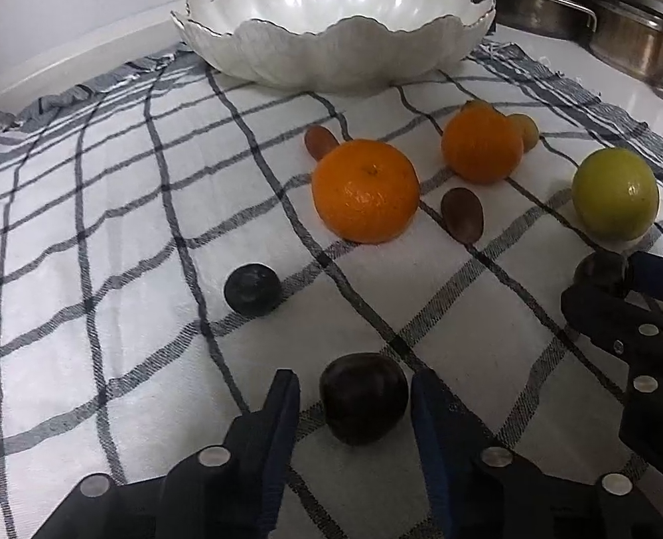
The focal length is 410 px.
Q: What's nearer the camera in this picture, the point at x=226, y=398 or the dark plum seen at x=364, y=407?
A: The dark plum seen at x=364, y=407
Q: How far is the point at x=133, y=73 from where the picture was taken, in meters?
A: 0.37 m
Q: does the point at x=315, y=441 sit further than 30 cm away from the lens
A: No
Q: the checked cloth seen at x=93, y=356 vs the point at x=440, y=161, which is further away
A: The point at x=440, y=161
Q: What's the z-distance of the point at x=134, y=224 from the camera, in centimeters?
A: 20 cm
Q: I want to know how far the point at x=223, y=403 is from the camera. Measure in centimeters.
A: 13 cm
